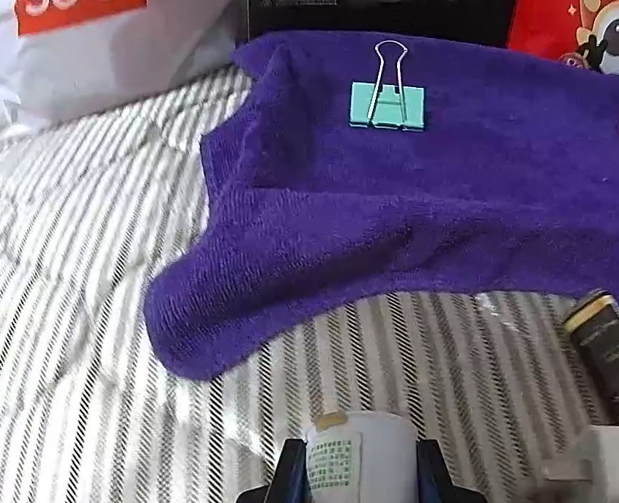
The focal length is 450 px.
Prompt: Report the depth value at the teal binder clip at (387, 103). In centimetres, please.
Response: Looks like 24.4 cm.

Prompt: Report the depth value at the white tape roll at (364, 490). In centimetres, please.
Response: Looks like 8.7 cm.

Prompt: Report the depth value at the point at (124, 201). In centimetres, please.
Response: Looks like 21.4 cm.

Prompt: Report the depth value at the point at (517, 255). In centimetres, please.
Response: Looks like 14.7 cm.

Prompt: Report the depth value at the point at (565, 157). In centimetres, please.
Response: Looks like 23.8 cm.

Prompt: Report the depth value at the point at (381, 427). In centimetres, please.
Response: Looks like 9.7 cm.

